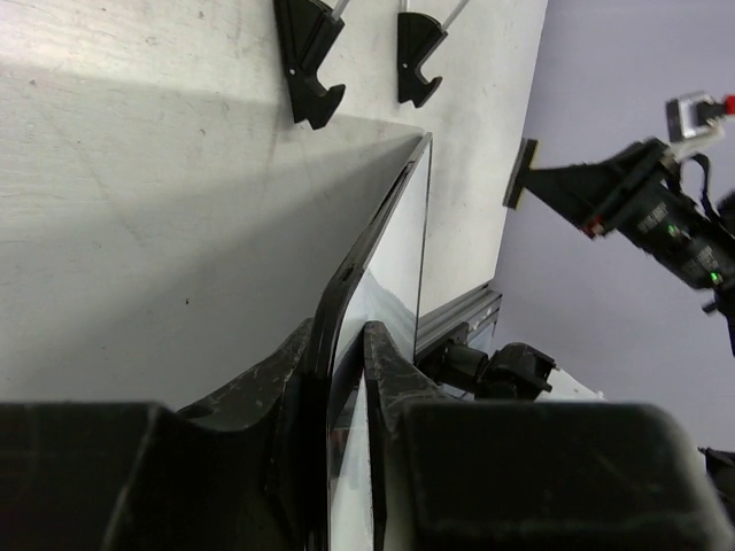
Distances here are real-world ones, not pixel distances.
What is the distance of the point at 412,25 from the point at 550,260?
1.921ft

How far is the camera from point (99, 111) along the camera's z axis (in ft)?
0.63

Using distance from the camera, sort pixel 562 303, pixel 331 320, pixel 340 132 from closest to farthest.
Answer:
pixel 331 320 < pixel 340 132 < pixel 562 303

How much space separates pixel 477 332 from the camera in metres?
0.81

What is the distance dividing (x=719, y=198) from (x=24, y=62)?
854mm

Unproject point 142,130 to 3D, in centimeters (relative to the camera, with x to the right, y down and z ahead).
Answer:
(-10.2, -7.0, 21.0)

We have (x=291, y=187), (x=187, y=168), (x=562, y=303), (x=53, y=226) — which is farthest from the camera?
(x=562, y=303)

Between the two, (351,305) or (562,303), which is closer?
(351,305)

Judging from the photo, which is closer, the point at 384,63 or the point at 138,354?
the point at 138,354

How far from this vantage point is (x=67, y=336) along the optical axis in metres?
0.20

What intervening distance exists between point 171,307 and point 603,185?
39.6 centimetres

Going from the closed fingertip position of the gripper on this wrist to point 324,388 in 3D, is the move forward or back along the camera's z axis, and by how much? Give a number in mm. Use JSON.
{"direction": "back", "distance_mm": 44}

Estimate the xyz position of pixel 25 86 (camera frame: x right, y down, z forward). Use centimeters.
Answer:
(-12.6, -7.3, 16.9)

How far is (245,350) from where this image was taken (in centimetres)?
30.9

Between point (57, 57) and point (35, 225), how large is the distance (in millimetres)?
67

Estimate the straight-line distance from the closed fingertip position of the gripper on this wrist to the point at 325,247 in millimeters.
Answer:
214

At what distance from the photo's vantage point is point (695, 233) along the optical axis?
1.349ft

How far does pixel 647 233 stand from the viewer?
0.43 m

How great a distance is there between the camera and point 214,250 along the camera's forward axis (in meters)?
0.27

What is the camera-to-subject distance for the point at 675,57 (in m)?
0.68

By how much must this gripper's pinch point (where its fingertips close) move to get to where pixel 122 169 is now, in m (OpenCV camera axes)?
(-0.104, -0.068, 0.058)

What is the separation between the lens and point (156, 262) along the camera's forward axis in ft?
0.77

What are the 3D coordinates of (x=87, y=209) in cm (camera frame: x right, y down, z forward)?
(-12.0, -3.1, 19.8)

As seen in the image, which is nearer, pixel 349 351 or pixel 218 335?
pixel 349 351

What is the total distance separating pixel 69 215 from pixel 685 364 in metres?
0.89

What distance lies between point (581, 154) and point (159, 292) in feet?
2.47

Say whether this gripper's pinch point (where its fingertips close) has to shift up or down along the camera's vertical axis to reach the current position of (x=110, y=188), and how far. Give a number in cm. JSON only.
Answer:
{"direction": "up", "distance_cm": 5.8}
